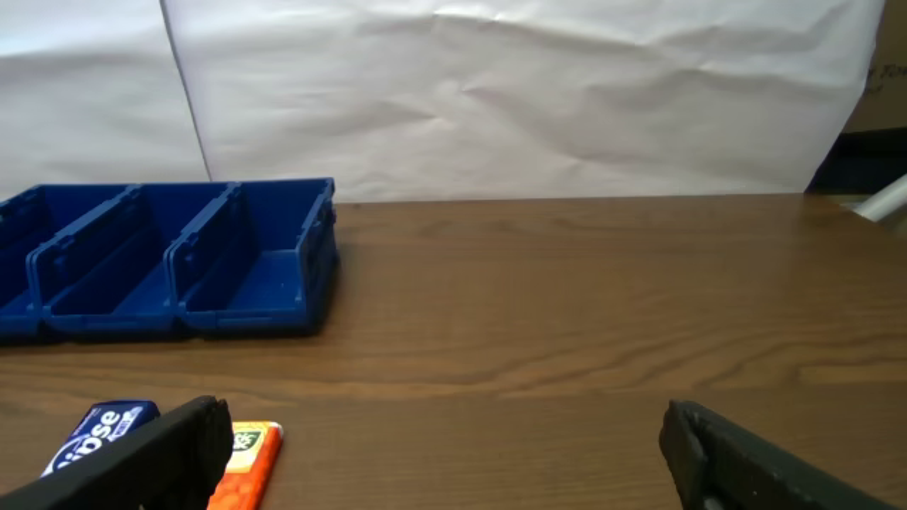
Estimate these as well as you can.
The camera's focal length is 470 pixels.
Question: Suppose you stand behind the camera facing the same way. Which shoulder, right or left, is the tray at column 172, row 255 farther from?
A. left B. right
Answer: B. right

Question: Would a gripper nudging the blue box at column 99, row 431 straight to the image's closest side edge push it right or left?
A. right B. left
Answer: B. left

